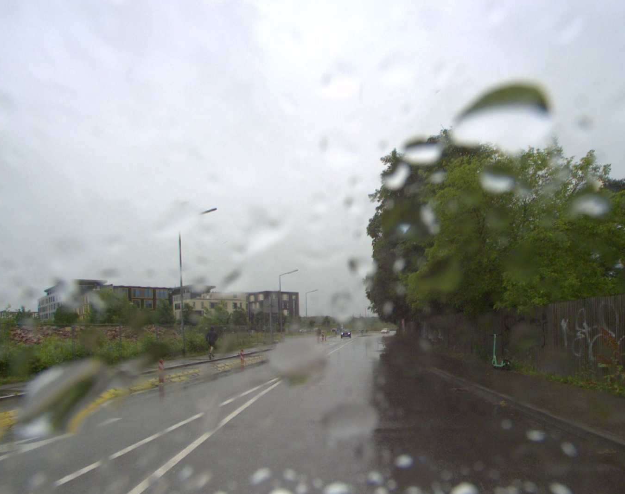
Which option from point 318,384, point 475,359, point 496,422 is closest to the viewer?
point 496,422

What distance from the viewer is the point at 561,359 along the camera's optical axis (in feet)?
37.2

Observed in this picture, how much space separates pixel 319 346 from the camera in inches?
1903

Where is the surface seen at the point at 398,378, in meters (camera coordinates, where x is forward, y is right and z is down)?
(65.30, 13.00, 19.66)

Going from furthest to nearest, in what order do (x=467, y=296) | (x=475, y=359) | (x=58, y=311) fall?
(x=58, y=311)
(x=475, y=359)
(x=467, y=296)

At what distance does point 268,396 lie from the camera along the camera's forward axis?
972 centimetres

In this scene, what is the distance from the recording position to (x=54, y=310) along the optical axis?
7358 centimetres

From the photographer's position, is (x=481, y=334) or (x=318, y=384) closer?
(x=318, y=384)

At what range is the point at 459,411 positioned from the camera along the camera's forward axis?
758cm

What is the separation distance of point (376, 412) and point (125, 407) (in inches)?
338

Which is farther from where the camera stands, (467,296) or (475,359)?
(475,359)

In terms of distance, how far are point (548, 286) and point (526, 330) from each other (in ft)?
4.97

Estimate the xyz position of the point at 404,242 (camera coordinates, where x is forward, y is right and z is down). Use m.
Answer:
(23.24, 4.75, -0.17)

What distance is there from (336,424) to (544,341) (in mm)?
8532

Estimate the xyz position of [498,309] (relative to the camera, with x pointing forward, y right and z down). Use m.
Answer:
(16.19, 6.93, 2.29)

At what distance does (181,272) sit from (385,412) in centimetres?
2224

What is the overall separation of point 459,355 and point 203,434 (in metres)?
15.9

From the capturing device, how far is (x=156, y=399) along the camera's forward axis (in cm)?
1331

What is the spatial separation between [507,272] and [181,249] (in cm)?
1974

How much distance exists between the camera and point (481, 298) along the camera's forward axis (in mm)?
17099

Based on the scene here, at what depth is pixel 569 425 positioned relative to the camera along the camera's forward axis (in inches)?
244

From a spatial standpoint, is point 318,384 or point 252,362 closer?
point 318,384

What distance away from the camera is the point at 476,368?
14.4 meters
